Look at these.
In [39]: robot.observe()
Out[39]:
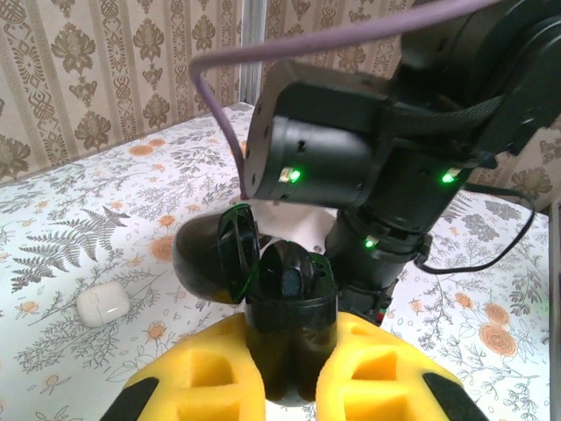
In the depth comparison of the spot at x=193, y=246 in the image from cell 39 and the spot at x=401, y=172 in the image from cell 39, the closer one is the spot at x=193, y=246 in the image from cell 39.
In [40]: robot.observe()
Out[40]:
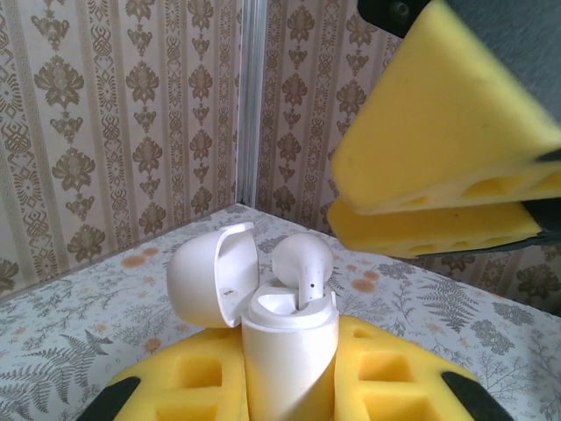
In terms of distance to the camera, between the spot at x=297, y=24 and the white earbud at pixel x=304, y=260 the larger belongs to the spot at x=297, y=24.
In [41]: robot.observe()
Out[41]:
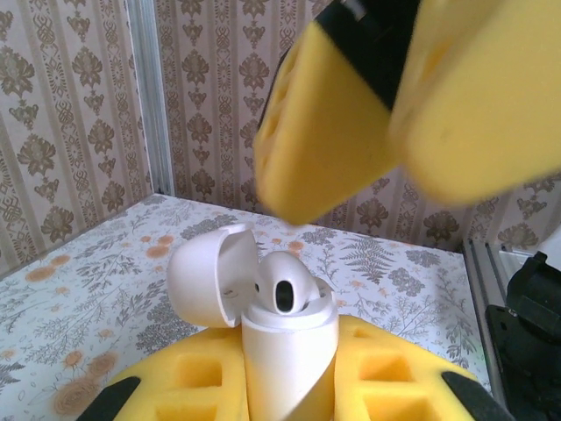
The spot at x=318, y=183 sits 4 inches from the camera.
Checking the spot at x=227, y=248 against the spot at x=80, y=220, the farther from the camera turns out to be the spot at x=80, y=220.
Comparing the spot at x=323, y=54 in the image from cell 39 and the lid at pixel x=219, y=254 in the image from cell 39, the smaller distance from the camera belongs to the lid at pixel x=219, y=254 in the image from cell 39.
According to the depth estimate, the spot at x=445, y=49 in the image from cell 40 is 2 inches from the camera.
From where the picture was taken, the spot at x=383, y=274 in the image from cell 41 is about 23 inches away.
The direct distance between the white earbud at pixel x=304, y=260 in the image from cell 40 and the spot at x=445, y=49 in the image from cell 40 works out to 2 inches.
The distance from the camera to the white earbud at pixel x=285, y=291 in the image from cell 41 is 3 inches.
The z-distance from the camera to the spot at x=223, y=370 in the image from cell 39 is 3 inches.
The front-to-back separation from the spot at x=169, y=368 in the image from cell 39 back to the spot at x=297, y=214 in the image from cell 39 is 9 inches.
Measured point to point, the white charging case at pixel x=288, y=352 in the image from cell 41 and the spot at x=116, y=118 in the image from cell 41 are 32 inches apart.
